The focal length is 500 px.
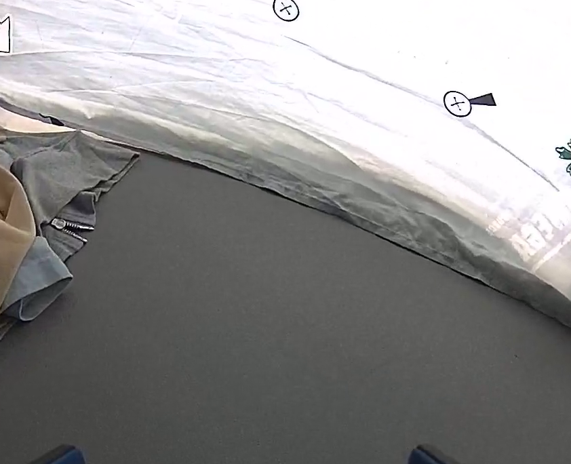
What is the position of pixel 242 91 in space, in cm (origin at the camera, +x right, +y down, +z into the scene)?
(-4.6, -15.9, 55.2)

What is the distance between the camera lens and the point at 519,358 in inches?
16.51

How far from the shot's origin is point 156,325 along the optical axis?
37.2cm

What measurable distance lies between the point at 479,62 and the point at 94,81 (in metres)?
0.45

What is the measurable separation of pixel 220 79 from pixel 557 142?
0.36 m

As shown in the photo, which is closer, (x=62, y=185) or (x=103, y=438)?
(x=103, y=438)

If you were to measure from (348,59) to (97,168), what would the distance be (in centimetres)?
28.8

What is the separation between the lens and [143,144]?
58.6 centimetres

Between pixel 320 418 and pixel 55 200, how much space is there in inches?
12.25

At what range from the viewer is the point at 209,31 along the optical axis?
525 millimetres

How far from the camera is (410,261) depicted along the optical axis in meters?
0.50

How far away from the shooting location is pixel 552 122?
1.354 ft

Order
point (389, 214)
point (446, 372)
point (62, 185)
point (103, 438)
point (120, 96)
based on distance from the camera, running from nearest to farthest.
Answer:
point (103, 438) → point (446, 372) → point (62, 185) → point (389, 214) → point (120, 96)

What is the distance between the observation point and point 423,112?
1.562ft

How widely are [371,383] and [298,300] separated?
97mm

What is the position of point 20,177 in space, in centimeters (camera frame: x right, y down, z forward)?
(-25.5, -6.2, 44.3)

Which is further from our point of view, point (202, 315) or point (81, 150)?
point (81, 150)

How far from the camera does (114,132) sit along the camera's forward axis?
0.59m

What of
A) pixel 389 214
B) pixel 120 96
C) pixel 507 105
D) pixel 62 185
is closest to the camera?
pixel 507 105

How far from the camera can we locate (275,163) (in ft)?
1.85

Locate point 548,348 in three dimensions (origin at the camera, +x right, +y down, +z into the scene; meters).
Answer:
(0.262, 0.103, 0.439)

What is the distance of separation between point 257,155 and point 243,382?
29.6 centimetres

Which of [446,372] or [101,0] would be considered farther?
[101,0]
